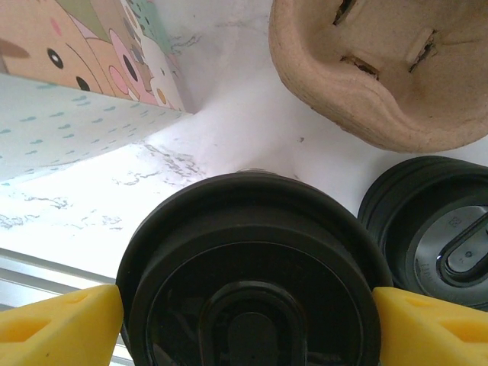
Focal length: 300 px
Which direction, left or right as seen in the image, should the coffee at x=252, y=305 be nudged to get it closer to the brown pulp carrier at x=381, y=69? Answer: right
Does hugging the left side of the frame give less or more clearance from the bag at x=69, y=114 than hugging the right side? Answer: less
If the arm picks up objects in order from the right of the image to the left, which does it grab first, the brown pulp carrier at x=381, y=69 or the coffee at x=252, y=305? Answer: the brown pulp carrier
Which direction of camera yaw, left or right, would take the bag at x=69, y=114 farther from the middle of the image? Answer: right
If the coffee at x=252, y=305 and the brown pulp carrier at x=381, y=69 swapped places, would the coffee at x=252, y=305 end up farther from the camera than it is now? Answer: yes
